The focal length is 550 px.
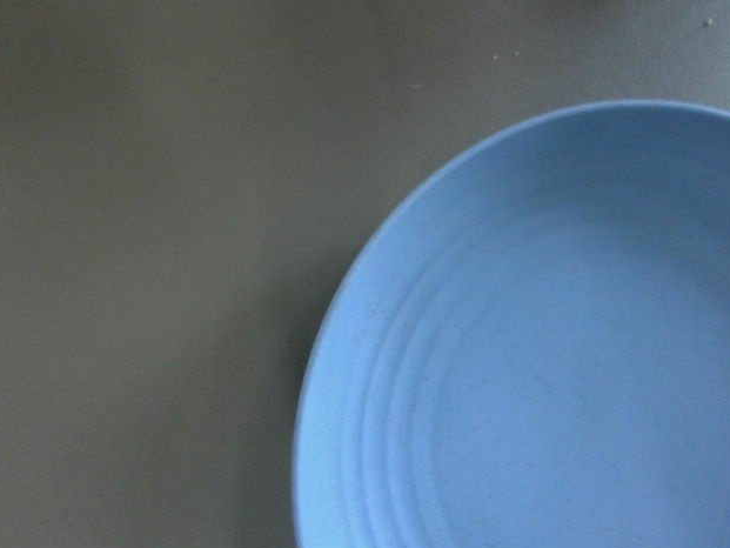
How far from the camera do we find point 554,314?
7.71 inches

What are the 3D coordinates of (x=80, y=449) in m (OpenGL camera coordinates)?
(-0.093, -0.058, -0.179)

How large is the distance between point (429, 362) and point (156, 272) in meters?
0.098

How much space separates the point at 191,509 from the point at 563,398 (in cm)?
13.3

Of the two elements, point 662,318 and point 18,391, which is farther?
point 662,318

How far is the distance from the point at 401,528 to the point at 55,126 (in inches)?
7.04

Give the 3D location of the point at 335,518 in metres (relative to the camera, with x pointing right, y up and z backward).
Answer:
(-0.009, -0.075, -0.168)

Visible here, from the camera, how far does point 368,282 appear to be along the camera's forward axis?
0.169m

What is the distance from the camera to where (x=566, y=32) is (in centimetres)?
21.0

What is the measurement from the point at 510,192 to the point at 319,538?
4.93 inches

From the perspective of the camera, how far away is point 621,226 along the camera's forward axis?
19.8cm

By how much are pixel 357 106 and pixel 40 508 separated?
173mm

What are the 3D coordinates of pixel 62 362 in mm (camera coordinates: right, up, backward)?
(-100, -29, -181)

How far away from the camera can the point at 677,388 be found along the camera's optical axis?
19.8cm

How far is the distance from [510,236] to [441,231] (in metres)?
0.030

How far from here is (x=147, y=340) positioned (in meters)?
0.185

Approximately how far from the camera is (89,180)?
0.614 ft

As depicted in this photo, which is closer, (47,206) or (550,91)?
(47,206)

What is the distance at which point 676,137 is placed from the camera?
183mm

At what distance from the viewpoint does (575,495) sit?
191mm
